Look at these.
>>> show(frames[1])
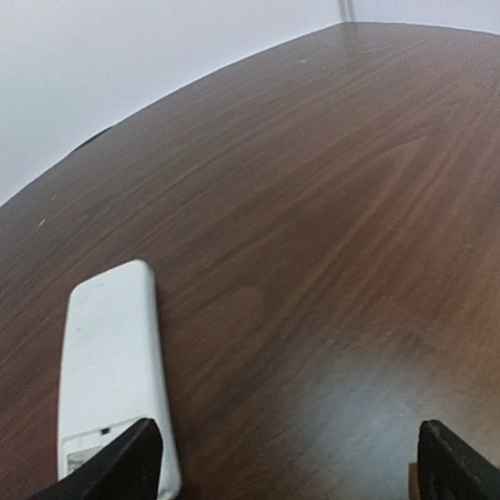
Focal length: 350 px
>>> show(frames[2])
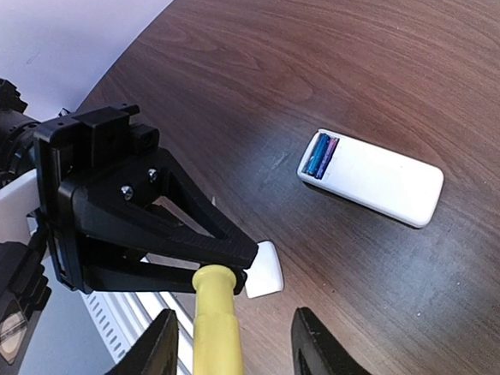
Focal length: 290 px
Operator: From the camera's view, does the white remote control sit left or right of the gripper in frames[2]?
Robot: right
